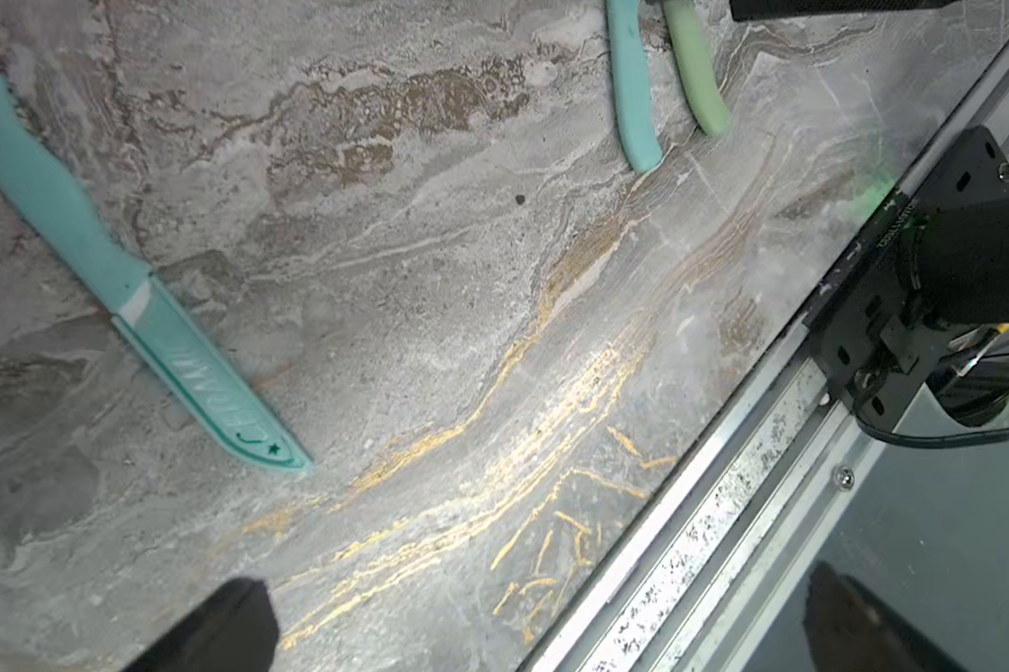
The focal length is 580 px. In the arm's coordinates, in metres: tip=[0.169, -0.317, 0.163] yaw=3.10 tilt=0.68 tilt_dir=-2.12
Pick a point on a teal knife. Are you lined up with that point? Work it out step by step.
Teal knife: pixel (15, 161)
Where the gripper would land, going straight down: (408, 461)
Offset right in the picture ≈ -0.133 m
Offset up in the picture ≈ 0.101 m
Picture right, in the arm's axes = (cos(yaw), sin(yaw)) = (cos(3.10), sin(3.10)) = (-0.999, 0.042)
Picture up, in the arm's axes = (-sin(yaw), cos(yaw)) = (-0.042, -0.999)
Move = offset right * picture right + offset up * picture up = -0.133 * (-0.999, 0.042) + 0.101 * (-0.042, -0.999) = (0.129, -0.106) m
Goal = tip + move = (0.169, -0.317) + (0.129, -0.106) = (0.298, -0.423) m
Distance to move = sqrt(0.129^2 + (-0.106)^2) = 0.167 m
Lined up (within 0.02 m)? 0.167 >= 0.02, so no
